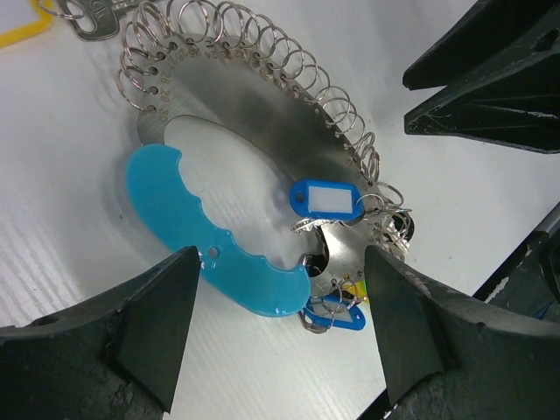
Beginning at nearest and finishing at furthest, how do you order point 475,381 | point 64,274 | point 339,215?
point 475,381 → point 64,274 → point 339,215

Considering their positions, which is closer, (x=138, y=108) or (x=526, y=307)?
(x=138, y=108)

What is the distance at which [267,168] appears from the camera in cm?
19.6

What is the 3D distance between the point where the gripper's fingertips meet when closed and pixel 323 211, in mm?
55

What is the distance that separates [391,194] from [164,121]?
0.515 ft

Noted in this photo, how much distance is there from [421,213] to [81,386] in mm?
240

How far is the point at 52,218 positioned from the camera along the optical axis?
14.8cm

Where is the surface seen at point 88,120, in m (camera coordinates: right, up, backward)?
(-0.090, 0.041, -0.155)

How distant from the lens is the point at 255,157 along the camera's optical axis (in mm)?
193

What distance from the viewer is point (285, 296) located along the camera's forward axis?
180mm

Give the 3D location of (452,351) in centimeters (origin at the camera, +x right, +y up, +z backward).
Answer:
(3.5, -3.0, -7.1)

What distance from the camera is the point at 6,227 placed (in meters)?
0.141

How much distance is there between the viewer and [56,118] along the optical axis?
0.149 meters

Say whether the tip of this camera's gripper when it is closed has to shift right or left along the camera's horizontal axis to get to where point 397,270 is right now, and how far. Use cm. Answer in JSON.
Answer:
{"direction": "right", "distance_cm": 3.9}

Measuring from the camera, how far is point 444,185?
0.879 feet

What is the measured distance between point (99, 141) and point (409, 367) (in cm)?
15.6

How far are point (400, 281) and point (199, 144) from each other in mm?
123

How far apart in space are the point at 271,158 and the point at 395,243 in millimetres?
107

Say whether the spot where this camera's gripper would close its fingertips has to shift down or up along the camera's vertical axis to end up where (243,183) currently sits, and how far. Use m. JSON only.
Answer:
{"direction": "up", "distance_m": 0.034}

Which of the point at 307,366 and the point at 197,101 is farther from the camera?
the point at 307,366

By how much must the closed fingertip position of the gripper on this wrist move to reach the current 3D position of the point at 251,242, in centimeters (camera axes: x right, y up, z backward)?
(-1.7, 0.0, -4.3)

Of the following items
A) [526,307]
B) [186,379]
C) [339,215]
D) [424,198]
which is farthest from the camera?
[526,307]

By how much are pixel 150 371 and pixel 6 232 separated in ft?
0.321

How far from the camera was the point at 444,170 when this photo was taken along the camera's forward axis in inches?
10.57

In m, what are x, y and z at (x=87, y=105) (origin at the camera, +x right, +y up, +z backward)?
(-0.091, 0.047, -0.154)

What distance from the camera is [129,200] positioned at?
162mm

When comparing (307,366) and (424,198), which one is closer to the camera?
(307,366)
